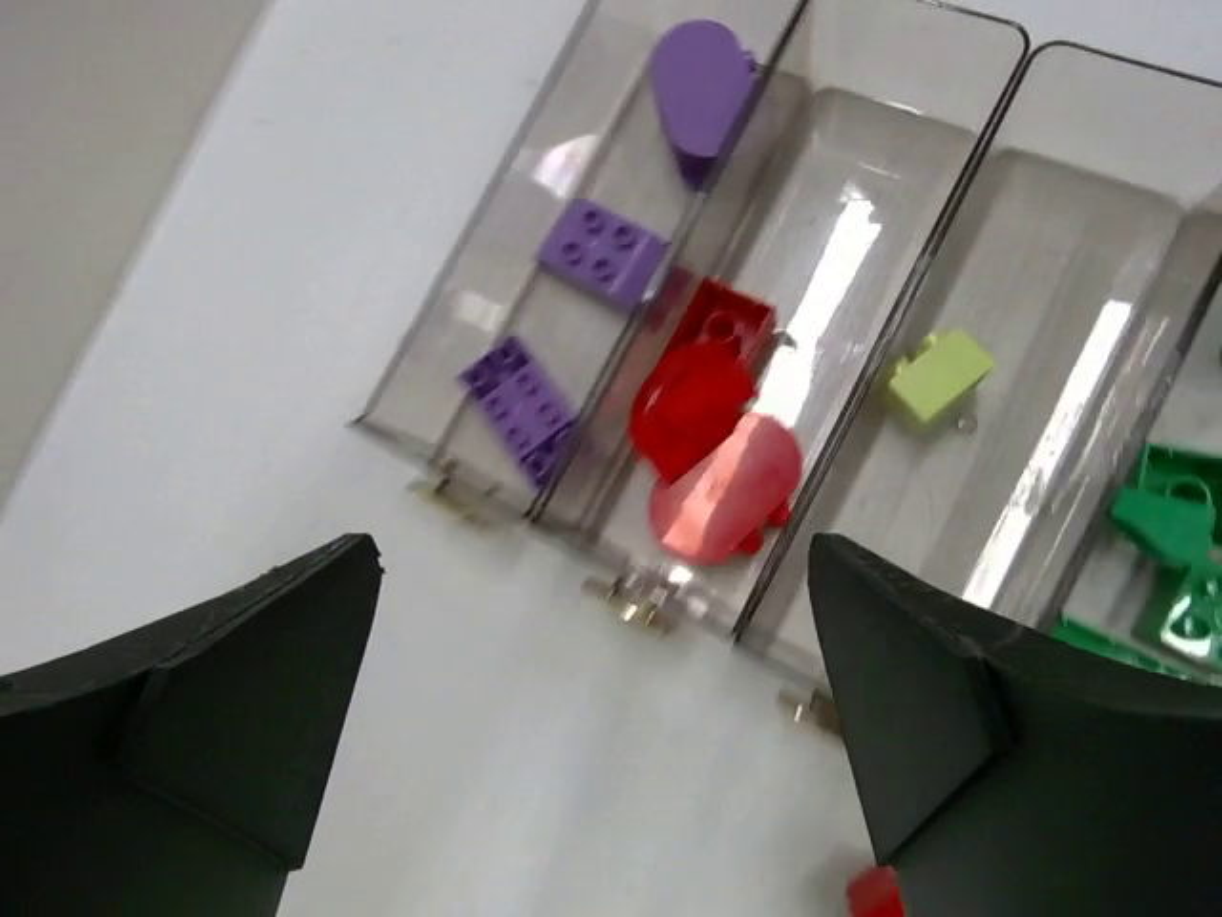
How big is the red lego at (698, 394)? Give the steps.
True size ≈ 5.1 cm
Opposite edges: (637, 447), (738, 360)
Apparent size = √((738 − 637)² + (447 − 360)²) = 133 px
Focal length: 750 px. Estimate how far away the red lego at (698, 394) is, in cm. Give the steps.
Distance = focal length × true size / apparent size = 750 × 5.1 / 133 = 28.8 cm
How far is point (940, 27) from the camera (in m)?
0.266
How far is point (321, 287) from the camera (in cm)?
36.8
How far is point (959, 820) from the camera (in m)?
0.086
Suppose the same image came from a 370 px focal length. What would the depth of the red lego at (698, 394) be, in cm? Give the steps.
Distance = focal length × true size / apparent size = 370 × 5.1 / 133 = 14.2 cm
